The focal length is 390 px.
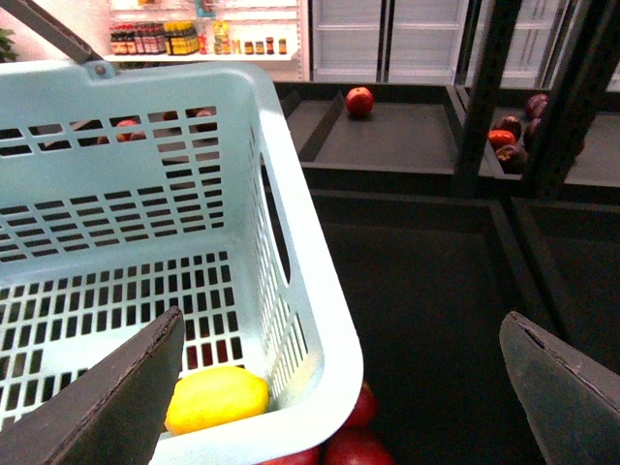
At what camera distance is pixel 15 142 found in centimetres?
29.9

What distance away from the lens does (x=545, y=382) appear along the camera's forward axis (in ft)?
0.27

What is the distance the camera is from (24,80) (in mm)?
274

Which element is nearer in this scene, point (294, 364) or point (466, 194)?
point (294, 364)

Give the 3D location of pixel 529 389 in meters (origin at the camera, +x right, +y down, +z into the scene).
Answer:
(0.050, 0.035, 0.088)

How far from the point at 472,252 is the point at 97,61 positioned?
0.69 m

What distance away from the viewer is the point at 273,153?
254 mm

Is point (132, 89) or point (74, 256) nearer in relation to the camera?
point (132, 89)

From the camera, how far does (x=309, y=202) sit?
23.3cm

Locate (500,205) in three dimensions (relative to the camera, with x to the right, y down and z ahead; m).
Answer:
(0.379, -0.062, 0.764)

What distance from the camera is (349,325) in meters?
0.18

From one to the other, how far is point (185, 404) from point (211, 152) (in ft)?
0.75

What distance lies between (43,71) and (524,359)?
0.34 meters

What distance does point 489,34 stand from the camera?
2.088 feet

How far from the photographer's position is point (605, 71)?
624 millimetres

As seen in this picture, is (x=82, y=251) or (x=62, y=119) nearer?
(x=62, y=119)

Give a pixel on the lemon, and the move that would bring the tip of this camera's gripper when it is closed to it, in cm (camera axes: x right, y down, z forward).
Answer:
(217,396), offset (-7.7, 9.7, 18.7)

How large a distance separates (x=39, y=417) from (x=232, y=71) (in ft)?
0.96
